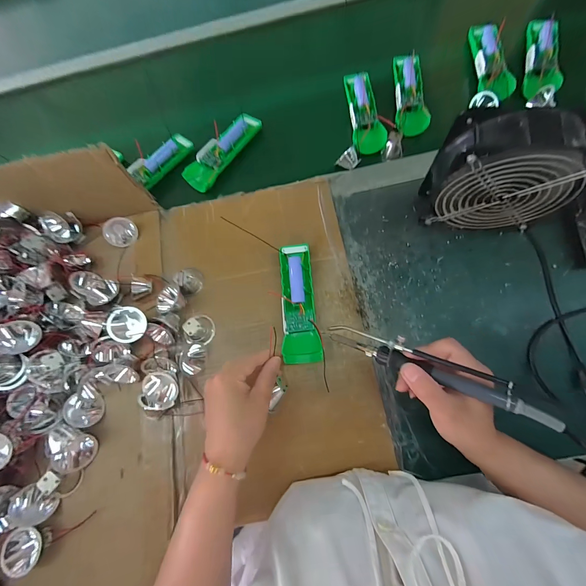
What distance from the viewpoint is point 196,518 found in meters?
0.24

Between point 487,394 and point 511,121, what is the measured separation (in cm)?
25.2

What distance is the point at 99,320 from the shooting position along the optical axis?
1.141ft

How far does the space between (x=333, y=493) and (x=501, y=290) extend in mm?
320

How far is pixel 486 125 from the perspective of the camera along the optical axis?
0.894 ft

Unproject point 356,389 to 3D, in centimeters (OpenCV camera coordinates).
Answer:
(8.0, 12.1, 35.0)

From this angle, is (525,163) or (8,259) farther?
(8,259)

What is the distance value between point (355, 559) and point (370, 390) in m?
0.17

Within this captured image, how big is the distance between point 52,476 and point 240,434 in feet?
0.78

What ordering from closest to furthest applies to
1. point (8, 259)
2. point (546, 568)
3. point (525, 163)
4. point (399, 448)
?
1. point (546, 568)
2. point (525, 163)
3. point (399, 448)
4. point (8, 259)

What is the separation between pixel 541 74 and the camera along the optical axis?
1.274 feet

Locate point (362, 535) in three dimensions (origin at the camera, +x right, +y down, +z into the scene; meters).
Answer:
(0.055, 0.194, 0.222)

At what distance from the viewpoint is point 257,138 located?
0.81m

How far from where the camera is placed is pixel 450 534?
0.679ft

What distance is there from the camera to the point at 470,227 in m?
0.38

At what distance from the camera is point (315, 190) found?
1.375 ft

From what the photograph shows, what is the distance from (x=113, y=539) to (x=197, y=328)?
26.2cm

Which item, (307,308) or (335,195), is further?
(335,195)

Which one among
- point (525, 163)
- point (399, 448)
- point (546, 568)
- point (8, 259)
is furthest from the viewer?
point (8, 259)

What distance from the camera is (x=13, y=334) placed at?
332 mm

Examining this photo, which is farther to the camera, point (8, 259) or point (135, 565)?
point (8, 259)

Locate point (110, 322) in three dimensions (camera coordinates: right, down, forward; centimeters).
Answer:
(-22.4, 3.6, 34.1)

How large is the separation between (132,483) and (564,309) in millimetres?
561
